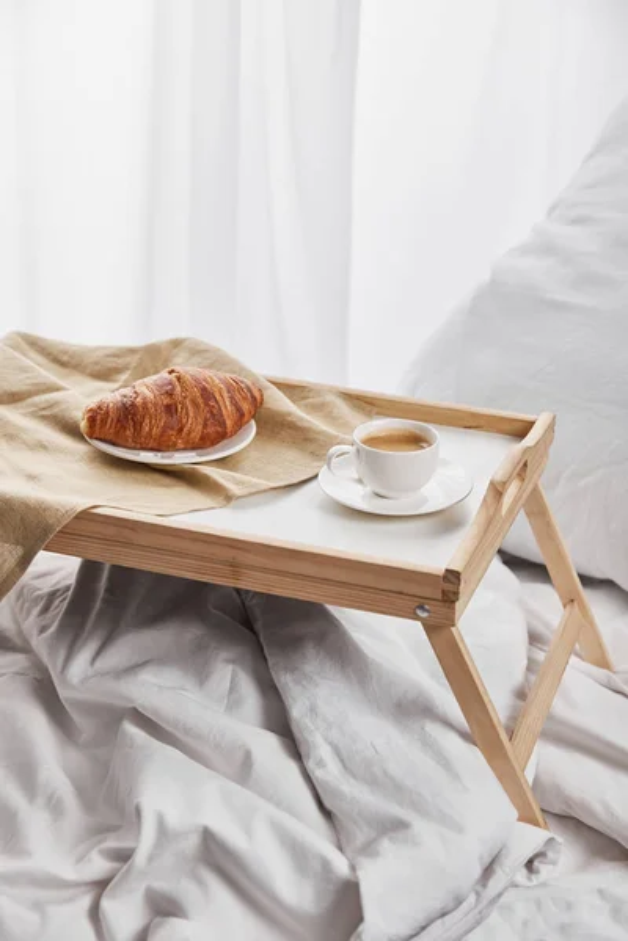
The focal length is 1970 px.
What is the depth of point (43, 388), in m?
1.729
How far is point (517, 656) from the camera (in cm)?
168.4
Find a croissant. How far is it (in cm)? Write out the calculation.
Position in the image: (175, 410)
Edge pixels: (80, 424), (262, 399)
Apparent size = √((262 − 80)² + (424 − 399)²) = 184 px
Real size ≈ 15.1 cm
Distance from the camera = focal length × real size / apparent size = 1970 × 15.1 / 184 = 161.7 cm
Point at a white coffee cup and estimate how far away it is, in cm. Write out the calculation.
Position in the image: (390, 461)
Edge pixels: (327, 455), (437, 461)
Apparent size = √((437 − 327)² + (461 − 455)²) = 110 px
Real size ≈ 8.6 cm
Distance from the camera = focal length × real size / apparent size = 1970 × 8.6 / 110 = 154.0 cm
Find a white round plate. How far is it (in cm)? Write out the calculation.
Position in the image: (181, 454)
Edge pixels: (85, 439), (250, 443)
Apparent size = √((250 − 85)² + (443 − 439)²) = 165 px
Real size ≈ 13.7 cm
Distance from the camera = focal length × real size / apparent size = 1970 × 13.7 / 165 = 163.6 cm
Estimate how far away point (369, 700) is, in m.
1.554
